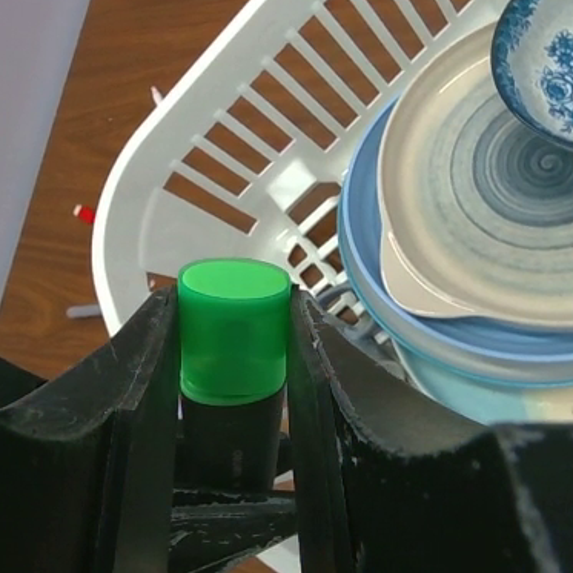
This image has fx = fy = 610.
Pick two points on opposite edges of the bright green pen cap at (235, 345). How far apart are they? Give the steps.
True size: about 3.5 cm
Endpoints: (235, 260), (235, 403)
Size in pixels = 403 - 260 = 143 px
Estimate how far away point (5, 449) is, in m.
0.042
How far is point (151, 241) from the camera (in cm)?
39.7
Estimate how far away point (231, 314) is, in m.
0.132
